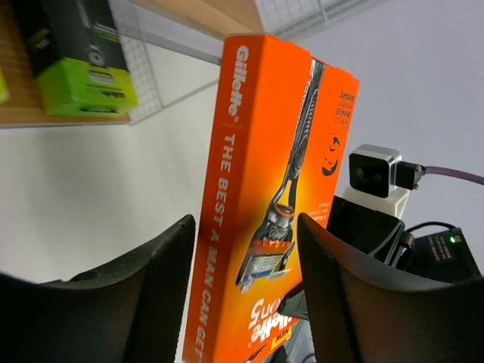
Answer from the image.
How far must you still advance to be level with the orange pack seen at (284, 107) (mm)?
Answer: 30 mm
How far must you still advance to be level with the green-and-black Gillette pack seen at (69, 35) (mm)?
Answer: 261 mm
How far must you still advance to be level with the wooden board seen at (23, 110) (mm)?
Answer: 187 mm
left or right to line up w/ the wooden board seen at (23, 110)?
Answer: left
